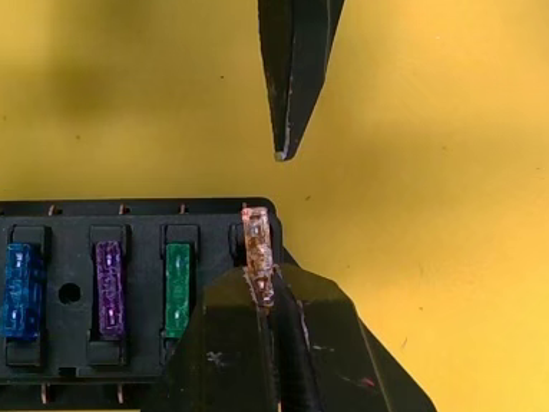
Operator: Who's closer to the camera, the spot at pixel x=29, y=293 or the spot at pixel x=351, y=109?
[A] the spot at pixel x=29, y=293
[B] the spot at pixel x=351, y=109
Robot: [A]
Operator: the depth at the spot at pixel x=151, y=206?
[A] 11.7 inches
[B] 5.3 inches
[C] 7.9 inches
[D] 17.2 inches
Robot: [B]
Operator: Estimate the true distance between the spot at pixel x=479, y=234 and the spot at pixel x=446, y=373.
[A] 0.9 inches
[B] 1.5 inches
[C] 2.4 inches
Robot: [B]
Operator: What's the length of the vector from the spot at pixel x=399, y=165 to the spot at pixel x=351, y=109?
Robot: 0.8 inches.
Operator: distance camera the spot at pixel x=479, y=234
[A] 10.3 inches
[B] 6.0 inches
Robot: [B]
Operator: What's the distance to the spot at pixel x=278, y=128 from the camera position?
[A] 14.8 inches
[B] 2.9 inches
[C] 5.0 inches
[D] 8.6 inches
Robot: [C]
Operator: What's the z-distance of the spot at pixel x=399, y=165 from the camera?
[A] 3.9 inches
[B] 6.1 inches
Robot: [B]
